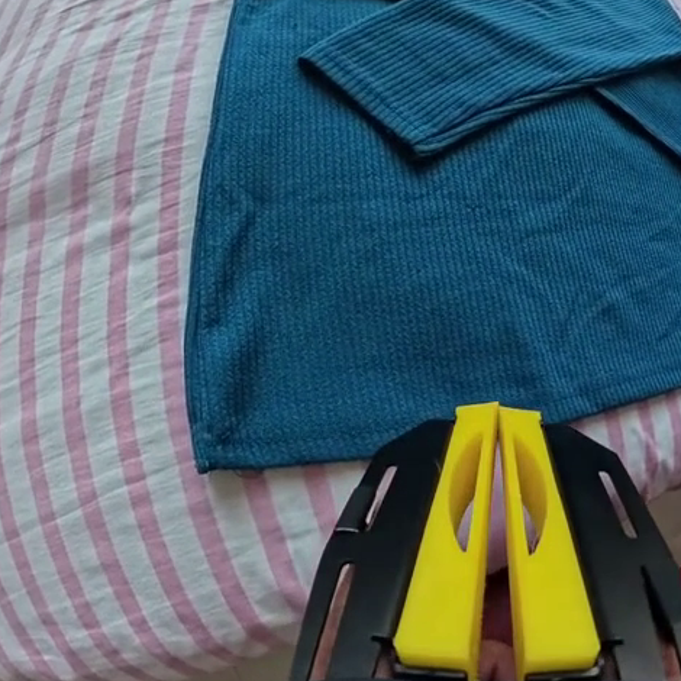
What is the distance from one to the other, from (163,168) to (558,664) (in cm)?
34.5

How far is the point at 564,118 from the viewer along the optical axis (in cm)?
31.1

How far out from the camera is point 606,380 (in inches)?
10.44

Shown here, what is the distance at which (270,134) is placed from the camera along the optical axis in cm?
28.8

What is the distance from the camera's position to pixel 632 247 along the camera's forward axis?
30.0 cm

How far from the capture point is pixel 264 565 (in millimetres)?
244

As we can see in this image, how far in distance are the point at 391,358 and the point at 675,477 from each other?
0.291 m

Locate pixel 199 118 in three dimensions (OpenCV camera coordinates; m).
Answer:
(-0.117, -0.167, 0.293)

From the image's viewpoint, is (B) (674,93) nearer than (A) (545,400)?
No

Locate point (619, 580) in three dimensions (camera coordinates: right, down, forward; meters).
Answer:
(0.048, 0.044, 0.053)

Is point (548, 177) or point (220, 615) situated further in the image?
point (548, 177)

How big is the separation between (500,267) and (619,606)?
26.8 cm

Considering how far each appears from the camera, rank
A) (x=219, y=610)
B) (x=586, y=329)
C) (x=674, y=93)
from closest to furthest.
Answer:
(x=219, y=610) → (x=586, y=329) → (x=674, y=93)

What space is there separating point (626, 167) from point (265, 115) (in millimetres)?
324

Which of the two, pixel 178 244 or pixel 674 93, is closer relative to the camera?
pixel 178 244

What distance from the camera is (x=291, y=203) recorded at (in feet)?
0.935

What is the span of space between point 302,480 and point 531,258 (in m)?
0.230

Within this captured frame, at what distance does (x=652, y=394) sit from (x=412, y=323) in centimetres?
21.2

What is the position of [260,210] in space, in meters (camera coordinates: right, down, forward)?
(-0.058, -0.088, 0.282)

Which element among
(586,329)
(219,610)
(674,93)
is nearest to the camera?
(219,610)

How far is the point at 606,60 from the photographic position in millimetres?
318

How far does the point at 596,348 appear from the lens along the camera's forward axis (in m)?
0.273

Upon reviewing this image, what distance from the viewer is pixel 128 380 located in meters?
0.263
